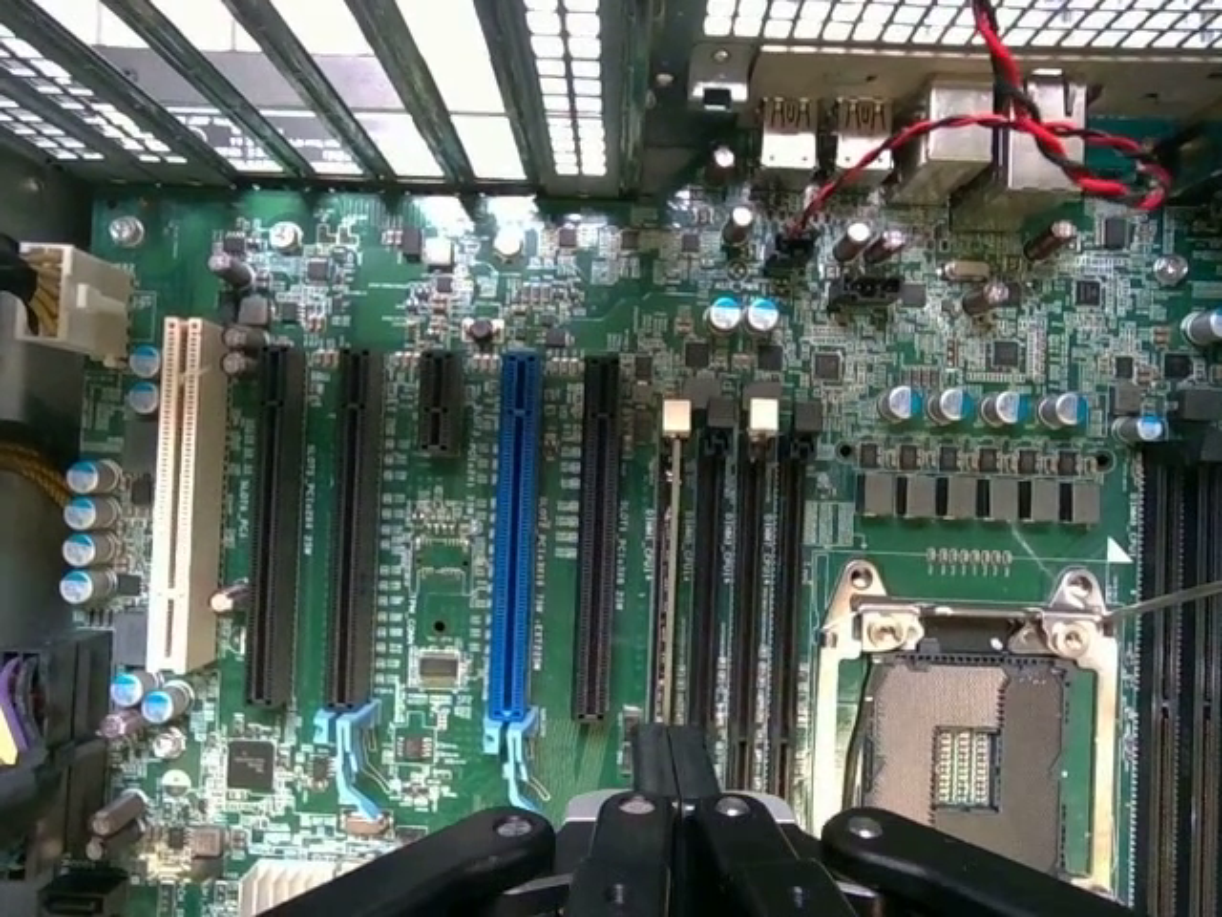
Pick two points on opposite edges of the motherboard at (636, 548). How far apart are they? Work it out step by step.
Real span ~ 27.3 cm
Edges: (88, 555), (1159, 542)
Span in the image = sqrt((1159 - 88)**2 + (555 - 542)**2) = 1071 px
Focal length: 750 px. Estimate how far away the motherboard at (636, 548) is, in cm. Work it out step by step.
Depth = focal length * real span / span in the image = 750 * 27.3 / 1071 = 19.1 cm
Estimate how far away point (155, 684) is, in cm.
19.2
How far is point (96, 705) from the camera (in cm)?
18.7
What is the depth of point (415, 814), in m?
0.193
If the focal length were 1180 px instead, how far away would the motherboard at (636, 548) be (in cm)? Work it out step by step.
Depth = focal length * real span / span in the image = 1180 * 27.3 / 1071 = 30.1 cm
